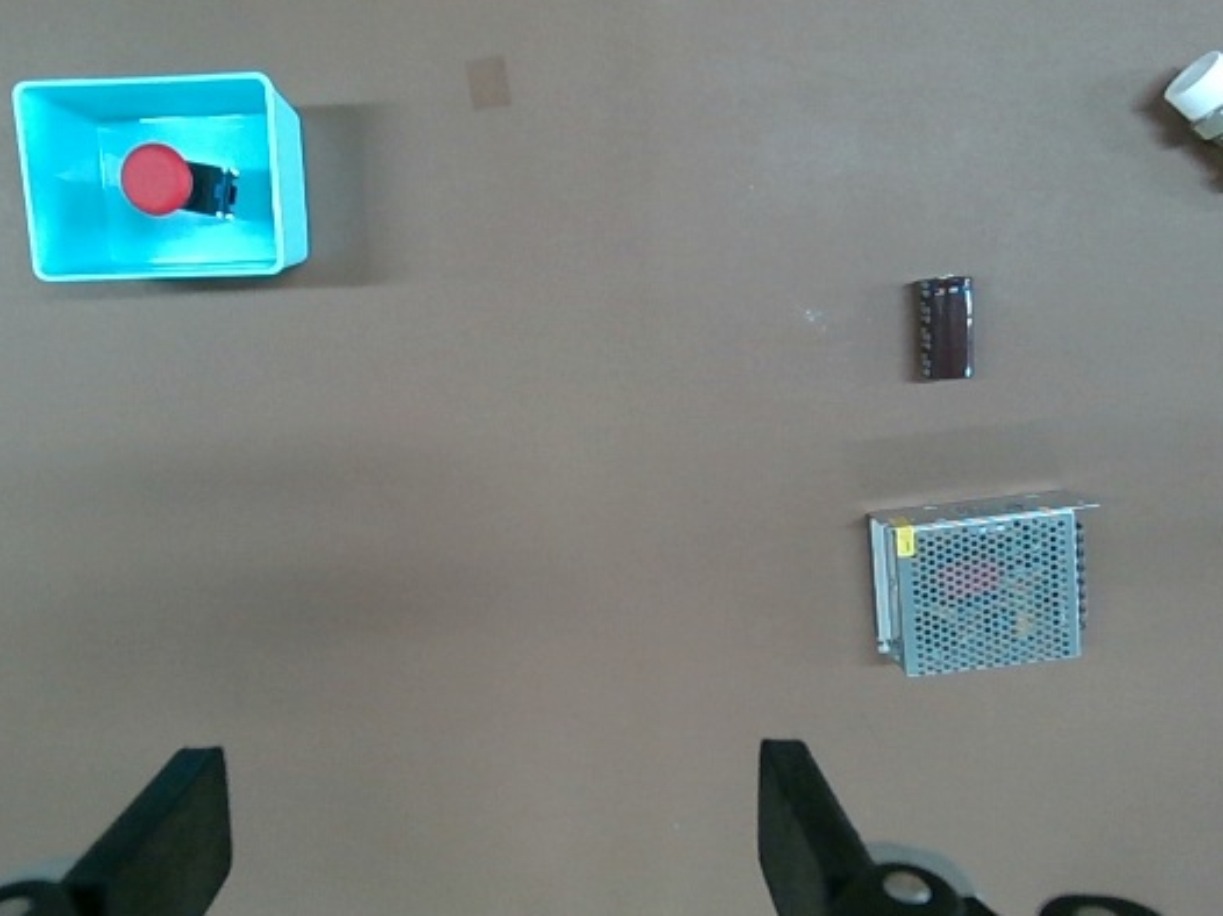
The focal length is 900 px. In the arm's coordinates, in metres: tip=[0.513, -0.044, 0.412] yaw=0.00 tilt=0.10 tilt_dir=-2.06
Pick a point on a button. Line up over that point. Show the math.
Button: at (154, 177)
Going straight down, the gripper lands at: (570, 405)
Offset right in the picture ≈ -0.220 m
Offset up in the picture ≈ 0.141 m
Picture right, in the arm's axes = (cos(yaw), sin(yaw)) = (cos(0.00), sin(0.00)) = (1.000, 0.000)
Picture up, in the arm's axes = (-sin(yaw), cos(yaw)) = (0.000, 1.000)
Move = offset right × picture right + offset up × picture up = -0.220 × (1.000, 0.000) + 0.141 × (0.000, 1.000) = (-0.220, 0.141) m
Goal = tip + move = (0.513, -0.044) + (-0.220, 0.141) = (0.293, 0.097) m
Length of the move = √((-0.220)² + 0.141²) = 0.261 m
Lined up to begin with (within 0.02 m)? 0.261 ≥ 0.02, so no
